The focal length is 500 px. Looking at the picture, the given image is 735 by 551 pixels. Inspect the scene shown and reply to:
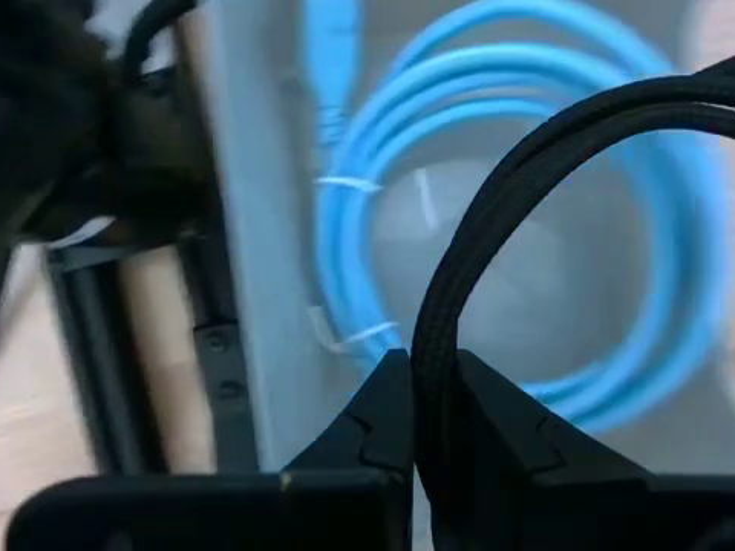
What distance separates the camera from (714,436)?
0.641 feet

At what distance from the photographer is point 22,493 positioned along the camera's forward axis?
23.6 cm

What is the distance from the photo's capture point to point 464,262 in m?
0.101

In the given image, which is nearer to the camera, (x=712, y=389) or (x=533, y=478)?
(x=533, y=478)

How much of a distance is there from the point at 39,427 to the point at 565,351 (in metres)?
0.238

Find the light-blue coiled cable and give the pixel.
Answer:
(346, 215)

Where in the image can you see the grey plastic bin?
(254, 260)

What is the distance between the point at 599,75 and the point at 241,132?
0.126m

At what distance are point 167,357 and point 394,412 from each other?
16.2cm

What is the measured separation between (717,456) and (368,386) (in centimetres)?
18.7

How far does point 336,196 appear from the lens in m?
0.189

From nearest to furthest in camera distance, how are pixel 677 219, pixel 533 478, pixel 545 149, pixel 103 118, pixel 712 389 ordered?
pixel 533 478 → pixel 103 118 → pixel 545 149 → pixel 677 219 → pixel 712 389

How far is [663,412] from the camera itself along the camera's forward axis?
19.6 centimetres

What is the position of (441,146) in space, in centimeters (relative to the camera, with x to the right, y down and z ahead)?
(3.0, -5.1, 19.7)

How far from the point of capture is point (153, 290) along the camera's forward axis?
0.208 meters

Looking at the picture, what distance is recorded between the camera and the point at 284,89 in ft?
0.663

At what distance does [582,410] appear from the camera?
6.71 inches

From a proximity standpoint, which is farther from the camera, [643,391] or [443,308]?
[643,391]

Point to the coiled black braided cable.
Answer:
(561,230)

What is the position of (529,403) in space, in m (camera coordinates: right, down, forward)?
(0.026, 0.020, 0.078)
